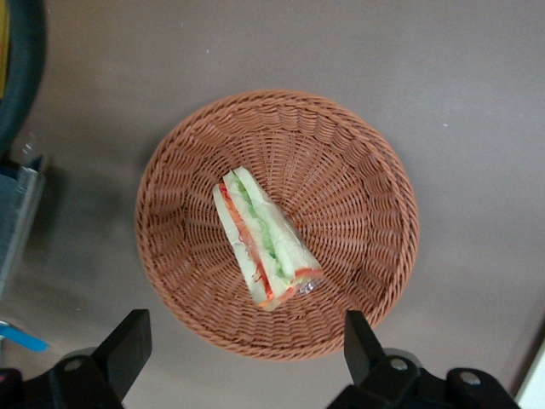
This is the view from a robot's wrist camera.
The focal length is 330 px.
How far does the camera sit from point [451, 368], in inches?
Somewhere near 16.4in.
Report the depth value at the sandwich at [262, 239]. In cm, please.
I'd estimate 29.6cm.
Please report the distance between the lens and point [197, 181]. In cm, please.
Close to 37.7cm.
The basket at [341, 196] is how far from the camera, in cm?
It's 36.0cm away.
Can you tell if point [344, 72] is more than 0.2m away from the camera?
yes
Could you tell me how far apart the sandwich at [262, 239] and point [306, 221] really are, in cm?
8.8cm or so.
